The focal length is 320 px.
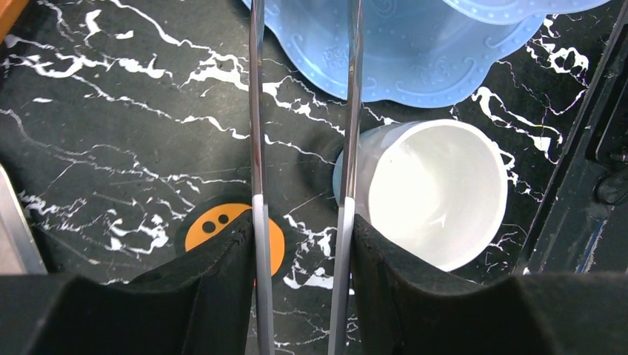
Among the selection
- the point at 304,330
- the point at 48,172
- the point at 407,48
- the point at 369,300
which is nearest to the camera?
the point at 369,300

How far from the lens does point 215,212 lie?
0.240 metres

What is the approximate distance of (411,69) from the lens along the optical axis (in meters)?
0.250

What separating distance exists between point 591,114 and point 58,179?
1.480 ft

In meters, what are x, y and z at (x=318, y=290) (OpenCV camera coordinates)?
(0.009, 0.092, 0.268)

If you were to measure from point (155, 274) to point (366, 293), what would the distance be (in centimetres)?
6.3

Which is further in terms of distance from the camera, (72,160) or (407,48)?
(407,48)

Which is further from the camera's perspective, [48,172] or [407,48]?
[407,48]

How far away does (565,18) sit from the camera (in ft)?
0.917

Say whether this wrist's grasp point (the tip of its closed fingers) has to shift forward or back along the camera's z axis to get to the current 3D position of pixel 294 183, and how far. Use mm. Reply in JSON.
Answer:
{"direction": "forward", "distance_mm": 102}

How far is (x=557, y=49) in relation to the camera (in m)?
0.282

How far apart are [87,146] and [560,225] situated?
1.368ft

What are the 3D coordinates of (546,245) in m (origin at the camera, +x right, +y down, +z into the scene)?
(0.235, 0.065, 0.312)

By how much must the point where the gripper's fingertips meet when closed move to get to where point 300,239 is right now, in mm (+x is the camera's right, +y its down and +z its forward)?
(-4, 30, 109)

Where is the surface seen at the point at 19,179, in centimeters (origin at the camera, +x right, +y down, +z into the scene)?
(-19.5, -0.1, 21.3)

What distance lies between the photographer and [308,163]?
0.825 ft

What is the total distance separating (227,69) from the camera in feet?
0.756

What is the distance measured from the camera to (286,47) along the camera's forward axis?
0.704 ft

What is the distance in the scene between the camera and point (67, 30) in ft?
0.680

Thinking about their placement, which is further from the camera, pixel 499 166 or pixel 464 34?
pixel 464 34

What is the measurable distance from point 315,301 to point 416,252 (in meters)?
0.108

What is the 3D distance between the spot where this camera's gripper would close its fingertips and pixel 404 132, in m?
0.072

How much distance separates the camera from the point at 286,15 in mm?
219

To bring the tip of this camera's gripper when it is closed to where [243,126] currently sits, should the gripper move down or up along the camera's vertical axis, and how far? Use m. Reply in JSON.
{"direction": "up", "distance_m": 0.058}

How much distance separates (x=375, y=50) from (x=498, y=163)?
12.3 centimetres

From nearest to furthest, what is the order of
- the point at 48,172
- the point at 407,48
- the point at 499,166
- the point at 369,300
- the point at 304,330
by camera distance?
the point at 369,300, the point at 499,166, the point at 48,172, the point at 407,48, the point at 304,330

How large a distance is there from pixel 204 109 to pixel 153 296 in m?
0.202
